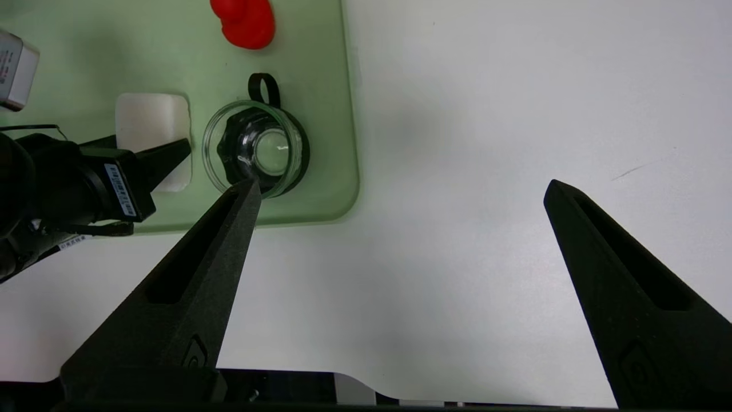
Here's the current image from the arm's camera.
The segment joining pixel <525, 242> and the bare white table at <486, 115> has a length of 4.1 inches.
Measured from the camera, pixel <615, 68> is 10.5 inches away.
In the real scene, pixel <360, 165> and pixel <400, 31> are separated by 4.4 inches, point to point.
